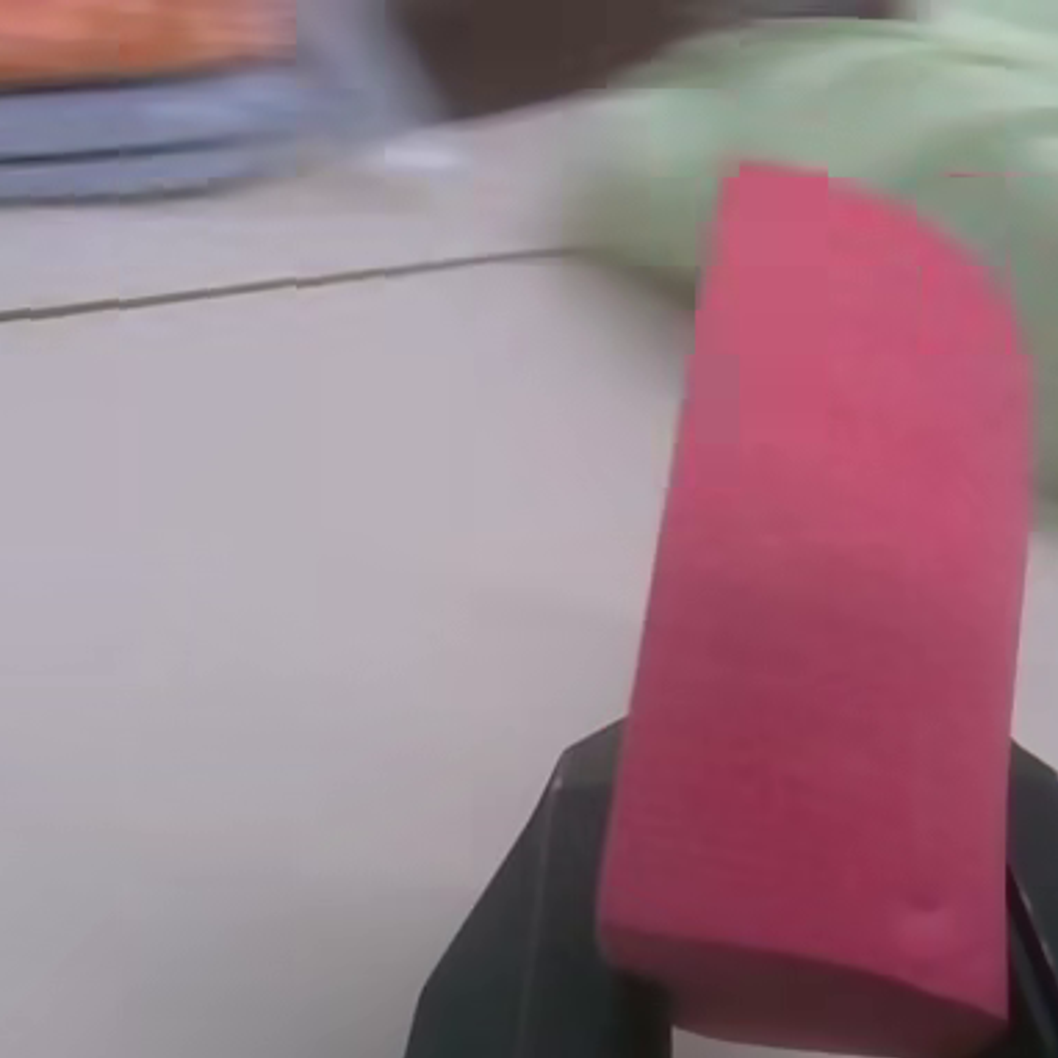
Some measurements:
Query: The pink foam block: how long in centimeters?
Result: Physically, the pink foam block is about 6 cm in length.
Query: Depth of the pink foam block from the viewer in centimeters?
Result: The camera is separated from the pink foam block by 6 cm.
